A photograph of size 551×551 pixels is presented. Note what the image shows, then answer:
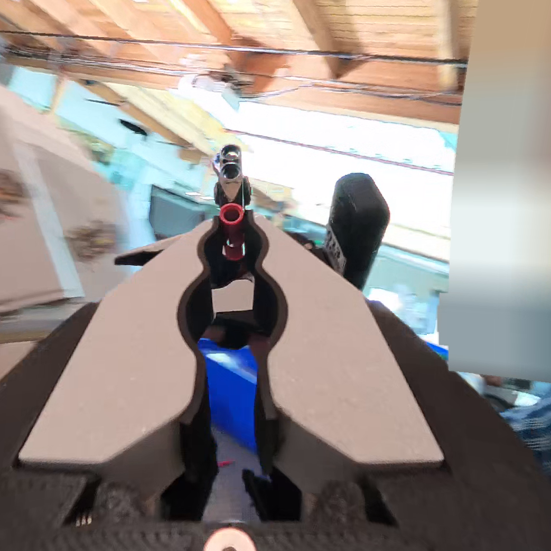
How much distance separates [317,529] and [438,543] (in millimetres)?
16

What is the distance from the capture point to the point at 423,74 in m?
4.494

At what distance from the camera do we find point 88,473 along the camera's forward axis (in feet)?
0.198

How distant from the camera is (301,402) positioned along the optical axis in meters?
0.074

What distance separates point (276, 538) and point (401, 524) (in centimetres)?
1.8

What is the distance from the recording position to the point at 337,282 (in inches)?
4.06

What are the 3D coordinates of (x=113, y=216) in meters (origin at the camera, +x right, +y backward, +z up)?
(-0.209, -0.525, 0.076)

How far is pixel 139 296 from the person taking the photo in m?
0.094

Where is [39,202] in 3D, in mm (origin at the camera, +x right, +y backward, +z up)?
(-207, -352, 65)

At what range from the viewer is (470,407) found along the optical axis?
7.6cm

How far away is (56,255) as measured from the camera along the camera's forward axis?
345mm

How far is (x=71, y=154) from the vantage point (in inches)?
19.70

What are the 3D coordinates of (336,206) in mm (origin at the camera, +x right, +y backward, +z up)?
(41, -301, 48)

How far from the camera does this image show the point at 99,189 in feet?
1.701
